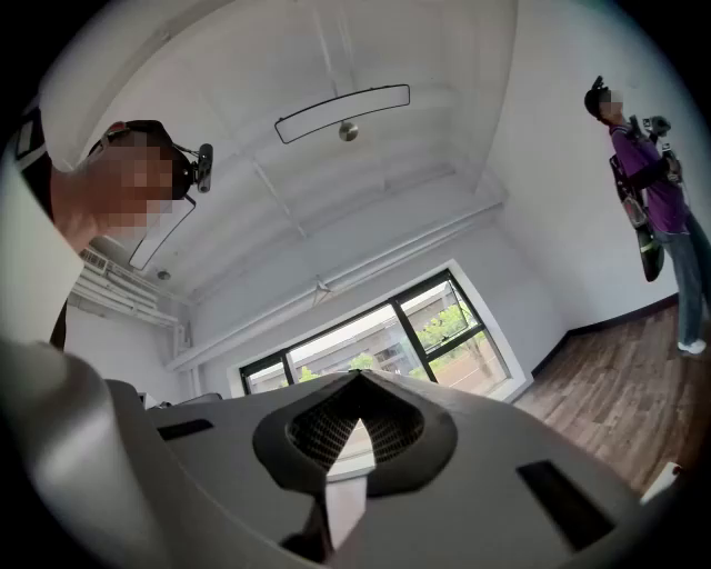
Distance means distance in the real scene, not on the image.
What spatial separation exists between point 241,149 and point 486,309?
3083 millimetres

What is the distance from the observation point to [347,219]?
7.251ft

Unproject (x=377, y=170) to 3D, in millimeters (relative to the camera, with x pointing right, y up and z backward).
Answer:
(257, 1570, -2001)

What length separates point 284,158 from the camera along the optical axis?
1.459 m

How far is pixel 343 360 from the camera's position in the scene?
6.602ft

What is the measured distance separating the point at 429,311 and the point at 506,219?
65.36 inches

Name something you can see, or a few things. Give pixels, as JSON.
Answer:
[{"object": "window", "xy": [378, 340]}]

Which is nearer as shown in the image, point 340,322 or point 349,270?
point 349,270

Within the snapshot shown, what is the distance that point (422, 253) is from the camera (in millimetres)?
1931

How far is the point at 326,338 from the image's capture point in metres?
2.143

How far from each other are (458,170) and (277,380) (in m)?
4.150

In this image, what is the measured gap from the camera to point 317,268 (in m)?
2.003

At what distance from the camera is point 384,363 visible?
1.906 meters

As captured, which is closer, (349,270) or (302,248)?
(349,270)

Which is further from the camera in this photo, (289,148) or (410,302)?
(410,302)

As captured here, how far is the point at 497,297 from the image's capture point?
1.581m

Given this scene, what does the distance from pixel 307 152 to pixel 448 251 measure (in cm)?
199.0

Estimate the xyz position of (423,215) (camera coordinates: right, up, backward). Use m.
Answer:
(0.868, 0.947, -2.041)
